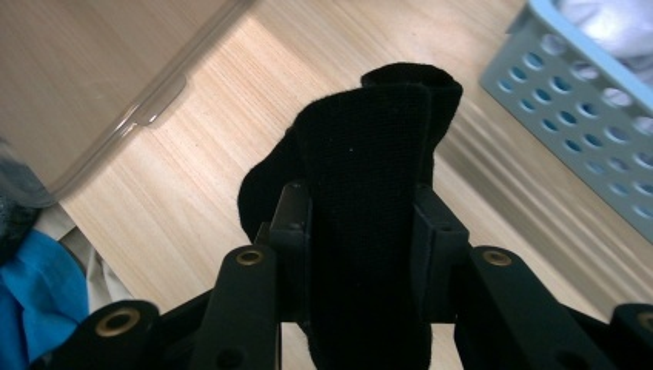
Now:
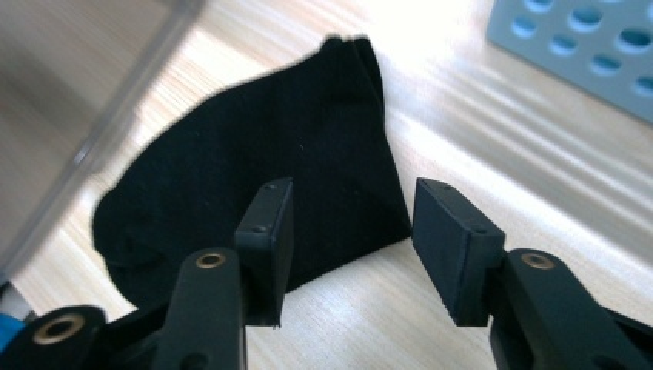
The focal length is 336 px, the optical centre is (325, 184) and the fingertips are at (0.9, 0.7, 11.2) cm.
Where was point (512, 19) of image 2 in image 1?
[499, 79]
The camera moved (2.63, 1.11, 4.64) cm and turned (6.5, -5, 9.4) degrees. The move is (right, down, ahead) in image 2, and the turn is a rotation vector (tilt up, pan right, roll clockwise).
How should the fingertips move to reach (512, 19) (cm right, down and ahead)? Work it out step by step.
Match in image 1: (499, 79)
Lens distortion: small
Without the rotation = (499, 79) rotated by (-6.5, 5, -9.4) degrees = (514, 86)
Parallax in y = 86 - 19 = 67 px
Pixels from centre = 86 - 184 = -98 px
Depth = (focal length * move down - pixels from centre * move ahead) / parallax = (336 * 1.11 - (-98) * 4.64) / 67 = (372.96 - (-454.72)) / 67 = 827.68 / 67 = 12.4 cm
Right of the camera = (x - centre x) * depth / focal length = (512 - 325) * 12.4 / 336 = 6.9 cm
Down from the camera = (y - centre y) * depth / focal length = (19 - 184) * 12.4 / 336 = -6.1 cm
From the fingertips = (right, down, depth) - fingertips = (6.9, -6.1, 12.4) - (0.9, 0.7, 11.2) = (6.0, -6.8, 1.2) cm
Between the fingers? no
